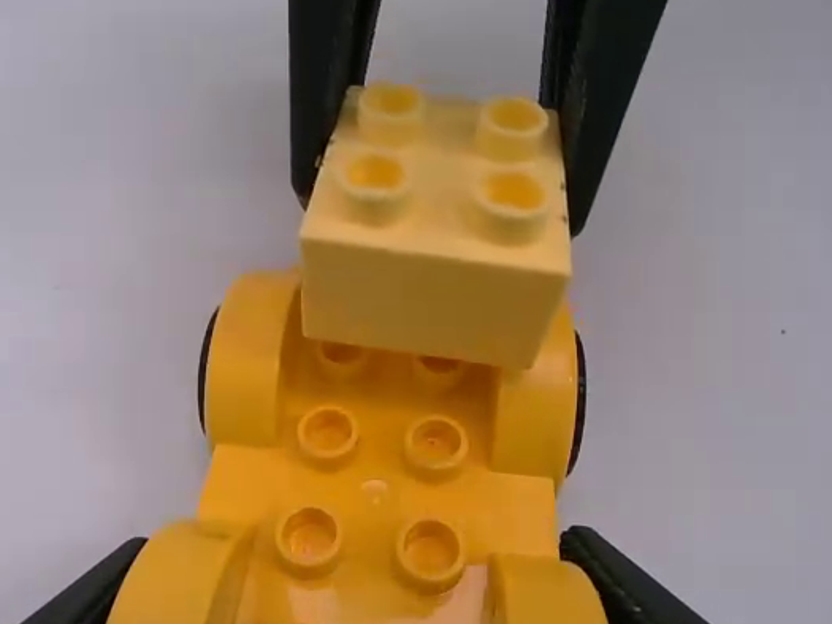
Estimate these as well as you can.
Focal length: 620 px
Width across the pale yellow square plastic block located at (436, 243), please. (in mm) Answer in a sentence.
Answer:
The true width of the pale yellow square plastic block located at (436, 243) is 32mm.
